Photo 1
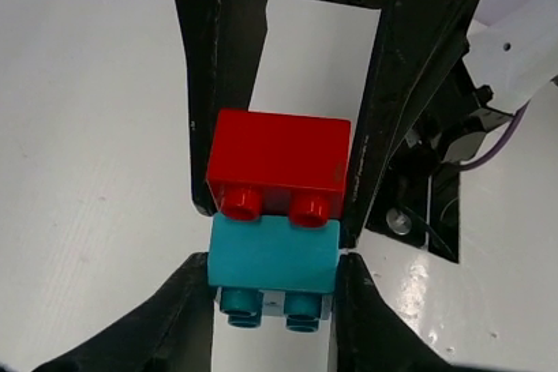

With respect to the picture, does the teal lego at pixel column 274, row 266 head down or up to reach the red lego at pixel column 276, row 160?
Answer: Up
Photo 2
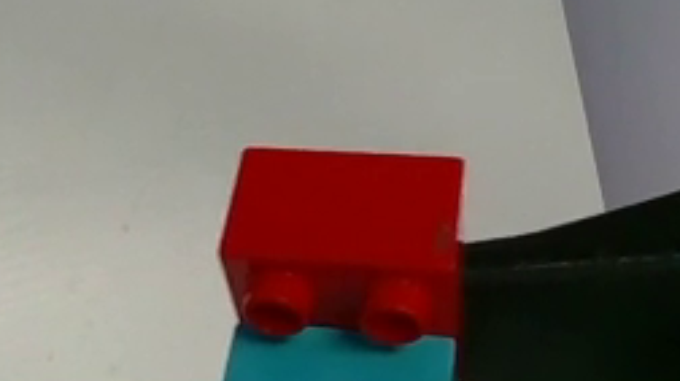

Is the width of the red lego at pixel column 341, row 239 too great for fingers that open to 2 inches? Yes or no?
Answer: No
